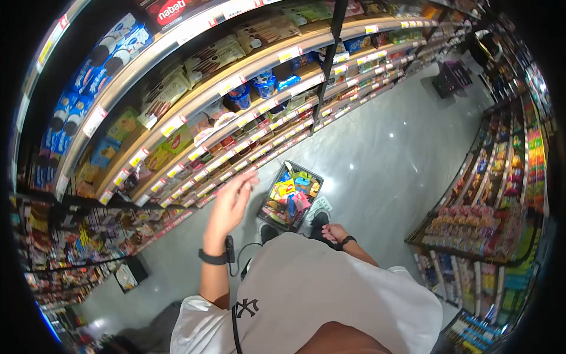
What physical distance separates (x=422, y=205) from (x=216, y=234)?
198.0 centimetres

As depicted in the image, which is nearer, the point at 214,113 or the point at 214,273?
the point at 214,273

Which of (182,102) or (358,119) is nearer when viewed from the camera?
(182,102)

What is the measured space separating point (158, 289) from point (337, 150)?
251.0cm

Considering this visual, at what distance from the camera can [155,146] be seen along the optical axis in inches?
20.74

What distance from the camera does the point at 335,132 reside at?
1.628 m

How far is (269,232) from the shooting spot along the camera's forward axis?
4.902ft

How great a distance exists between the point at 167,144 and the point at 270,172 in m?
1.002

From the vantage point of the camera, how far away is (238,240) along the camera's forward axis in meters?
1.478

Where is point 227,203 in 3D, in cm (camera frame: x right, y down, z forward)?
(-11.5, 5.4, 36.2)

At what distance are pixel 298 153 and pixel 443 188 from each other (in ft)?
5.328

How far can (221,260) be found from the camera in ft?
1.173

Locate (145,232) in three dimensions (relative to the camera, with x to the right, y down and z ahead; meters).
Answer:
(-1.351, 0.543, 1.352)

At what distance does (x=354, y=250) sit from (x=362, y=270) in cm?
25.8

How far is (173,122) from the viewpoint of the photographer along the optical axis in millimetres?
498

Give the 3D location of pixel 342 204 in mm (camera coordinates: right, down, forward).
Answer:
(520, 242, 1537)

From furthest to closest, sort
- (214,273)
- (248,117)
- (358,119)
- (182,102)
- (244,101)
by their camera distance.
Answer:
1. (358,119)
2. (248,117)
3. (244,101)
4. (182,102)
5. (214,273)

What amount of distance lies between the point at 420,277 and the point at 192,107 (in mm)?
2309

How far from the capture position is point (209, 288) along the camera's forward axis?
13.11 inches

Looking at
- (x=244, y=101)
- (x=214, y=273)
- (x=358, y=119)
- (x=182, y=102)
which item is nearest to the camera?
(x=214, y=273)

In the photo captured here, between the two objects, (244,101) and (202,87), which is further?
(244,101)

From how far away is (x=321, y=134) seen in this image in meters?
1.622

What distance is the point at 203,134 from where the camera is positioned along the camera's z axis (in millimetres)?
705
